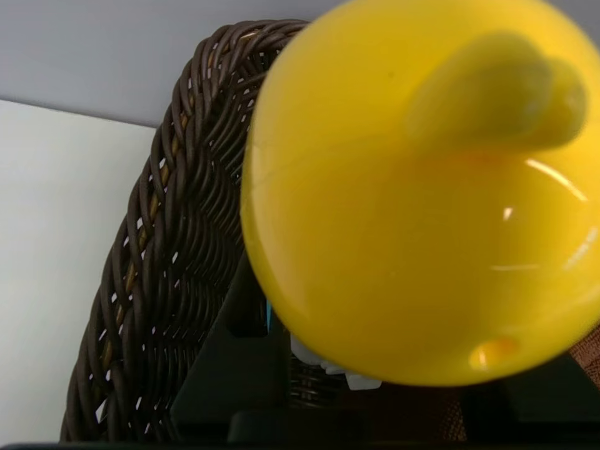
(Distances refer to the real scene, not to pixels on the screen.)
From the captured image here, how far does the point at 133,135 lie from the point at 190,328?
0.17 metres

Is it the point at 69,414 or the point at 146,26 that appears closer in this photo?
the point at 69,414

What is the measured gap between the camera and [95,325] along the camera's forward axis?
0.12 m

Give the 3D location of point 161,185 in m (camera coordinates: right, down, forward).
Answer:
(-0.046, -0.013, 0.138)

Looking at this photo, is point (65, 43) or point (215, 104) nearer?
point (215, 104)

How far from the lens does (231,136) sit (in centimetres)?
17.2

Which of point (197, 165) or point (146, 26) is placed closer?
point (197, 165)

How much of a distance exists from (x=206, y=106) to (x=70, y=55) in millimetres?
137

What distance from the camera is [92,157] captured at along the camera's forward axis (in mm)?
266

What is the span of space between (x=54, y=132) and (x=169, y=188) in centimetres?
18.4

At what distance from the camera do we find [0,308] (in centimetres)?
22.7

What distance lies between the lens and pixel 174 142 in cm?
14.5

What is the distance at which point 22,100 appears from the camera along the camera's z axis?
0.28m

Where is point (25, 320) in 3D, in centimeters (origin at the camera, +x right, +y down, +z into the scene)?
(-14.7, 5.1, 22.5)

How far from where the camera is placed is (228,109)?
0.537 feet

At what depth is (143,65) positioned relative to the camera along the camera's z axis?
22.9 cm

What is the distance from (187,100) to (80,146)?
156mm
